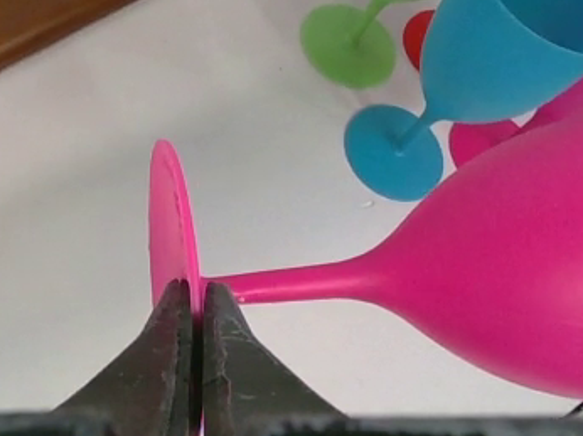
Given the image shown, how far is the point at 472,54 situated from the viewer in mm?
337

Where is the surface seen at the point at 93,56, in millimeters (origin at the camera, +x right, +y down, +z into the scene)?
(-130, -106, 418)

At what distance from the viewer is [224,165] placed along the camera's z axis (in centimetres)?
42.0

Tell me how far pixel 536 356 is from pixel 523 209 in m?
0.034

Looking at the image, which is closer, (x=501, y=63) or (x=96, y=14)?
(x=501, y=63)

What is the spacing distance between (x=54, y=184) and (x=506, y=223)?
0.290 meters

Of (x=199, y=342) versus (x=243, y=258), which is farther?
(x=243, y=258)

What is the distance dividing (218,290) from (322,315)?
0.895 ft

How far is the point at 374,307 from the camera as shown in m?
0.417

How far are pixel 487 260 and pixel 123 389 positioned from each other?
0.098m

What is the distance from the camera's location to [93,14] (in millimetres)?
422

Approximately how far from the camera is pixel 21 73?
39.5 centimetres

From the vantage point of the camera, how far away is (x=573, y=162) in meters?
0.159

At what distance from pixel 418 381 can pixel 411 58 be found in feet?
0.805

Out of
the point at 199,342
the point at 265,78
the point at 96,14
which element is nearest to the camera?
the point at 199,342

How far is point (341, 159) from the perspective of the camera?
1.490 ft

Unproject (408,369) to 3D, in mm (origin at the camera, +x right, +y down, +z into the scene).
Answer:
(70, 92, 409)

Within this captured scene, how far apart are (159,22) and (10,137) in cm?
13.5

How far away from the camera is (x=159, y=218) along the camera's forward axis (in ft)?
0.545

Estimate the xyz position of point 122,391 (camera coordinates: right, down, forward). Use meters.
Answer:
(-0.022, 0.023, 0.084)

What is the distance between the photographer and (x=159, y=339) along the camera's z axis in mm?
105

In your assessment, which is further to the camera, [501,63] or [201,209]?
[201,209]

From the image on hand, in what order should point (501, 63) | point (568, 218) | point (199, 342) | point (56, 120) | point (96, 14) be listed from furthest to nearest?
point (96, 14) > point (56, 120) > point (501, 63) > point (568, 218) > point (199, 342)
